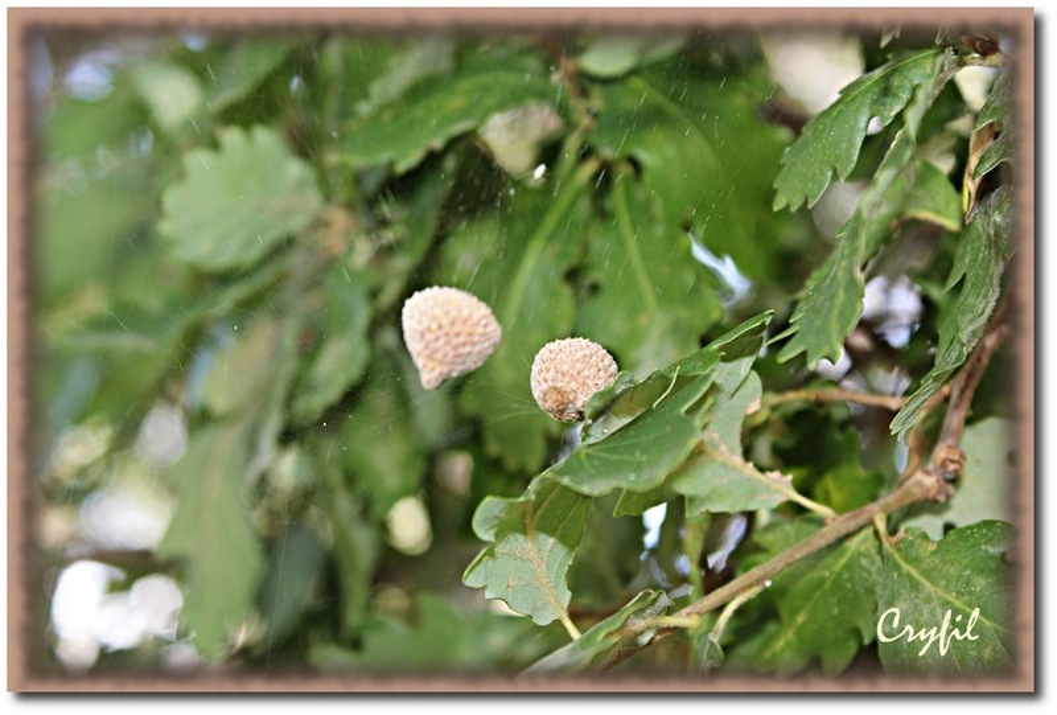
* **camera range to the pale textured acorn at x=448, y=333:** 29.1 centimeters.
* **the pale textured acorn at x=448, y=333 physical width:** 1.8 centimeters.
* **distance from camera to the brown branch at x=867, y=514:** 28.8 centimeters.
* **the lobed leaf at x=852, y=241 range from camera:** 25.8 centimeters.
